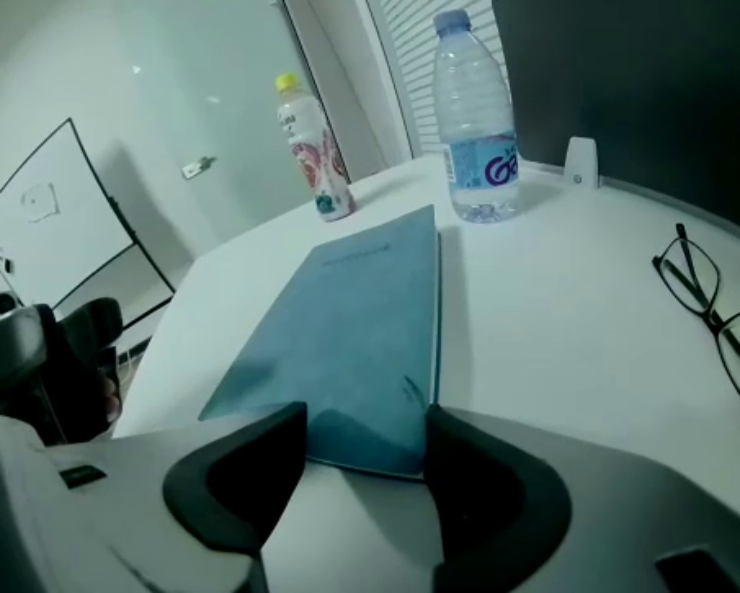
**Question:** Where in the image can you see a pink-labelled drink bottle?
**Answer:** <311, 149>

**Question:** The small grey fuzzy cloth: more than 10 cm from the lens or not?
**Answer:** There isn't a small grey fuzzy cloth in this view.

**Question:** Farther one, the spot at <159, 254> or the spot at <396, 270>?
**Answer:** The spot at <159, 254> is the more distant one.

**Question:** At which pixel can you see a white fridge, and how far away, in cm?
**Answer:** This image doesn't seem to have a white fridge in it.

**Question:** What distance separates the spot at <342, 156> from the camera?
**Answer:** Close to 136.3 cm.

**Question:** depth from camera for the notebook
**Answer:** Somewhere near 12.9 cm.

